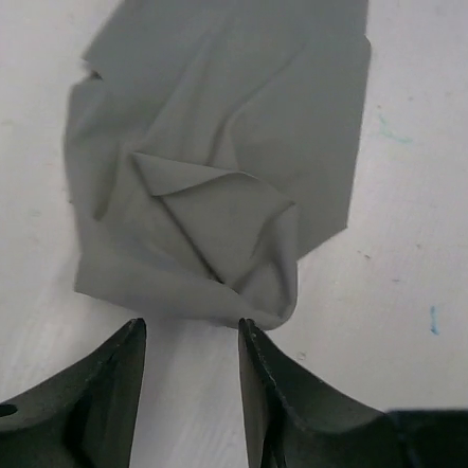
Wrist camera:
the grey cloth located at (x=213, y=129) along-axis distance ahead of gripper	0.109 metres
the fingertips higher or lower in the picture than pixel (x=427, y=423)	higher
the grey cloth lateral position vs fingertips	0.007 metres to the right
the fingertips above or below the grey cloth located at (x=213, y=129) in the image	below
